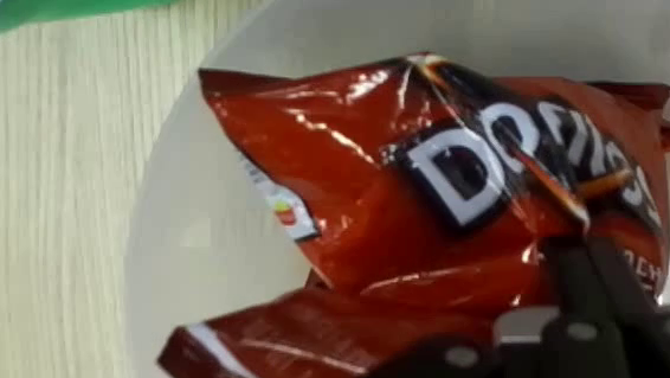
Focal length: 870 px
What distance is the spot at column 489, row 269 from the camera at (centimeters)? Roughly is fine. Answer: It's about 17 centimeters away.
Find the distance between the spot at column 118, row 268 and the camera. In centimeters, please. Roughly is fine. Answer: The camera is 34 centimeters from the spot at column 118, row 268.
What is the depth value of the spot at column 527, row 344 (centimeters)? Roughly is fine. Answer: I'd estimate 13 centimeters.
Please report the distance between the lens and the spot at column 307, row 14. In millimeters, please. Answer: Depth: 246 millimeters.
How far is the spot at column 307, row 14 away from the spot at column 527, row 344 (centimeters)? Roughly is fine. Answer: Best guess: 14 centimeters.
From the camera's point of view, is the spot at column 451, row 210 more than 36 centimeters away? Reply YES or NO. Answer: NO
